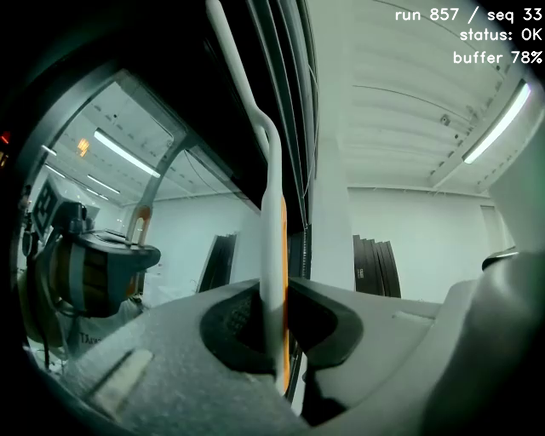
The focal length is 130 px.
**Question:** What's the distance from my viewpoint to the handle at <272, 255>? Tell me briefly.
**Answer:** Somewhere near 84 millimetres.

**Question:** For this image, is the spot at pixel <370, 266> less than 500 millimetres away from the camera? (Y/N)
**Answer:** N

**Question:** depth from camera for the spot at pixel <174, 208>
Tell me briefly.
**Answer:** 2578 millimetres.

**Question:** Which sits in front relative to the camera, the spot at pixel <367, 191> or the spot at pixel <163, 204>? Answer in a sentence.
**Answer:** The spot at pixel <367, 191> is the nearer one.

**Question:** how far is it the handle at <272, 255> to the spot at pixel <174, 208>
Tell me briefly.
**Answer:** Roughly 3442 millimetres in a straight line.

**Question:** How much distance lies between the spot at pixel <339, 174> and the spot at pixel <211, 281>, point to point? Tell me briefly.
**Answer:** Looks like 1318 millimetres.

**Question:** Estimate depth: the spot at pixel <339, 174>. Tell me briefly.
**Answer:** 846 millimetres.

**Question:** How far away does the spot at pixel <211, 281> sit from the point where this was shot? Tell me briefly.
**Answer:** Roughly 973 millimetres from the viewpoint.

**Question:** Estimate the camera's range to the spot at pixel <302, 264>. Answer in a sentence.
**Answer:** The camera is 672 millimetres from the spot at pixel <302, 264>.

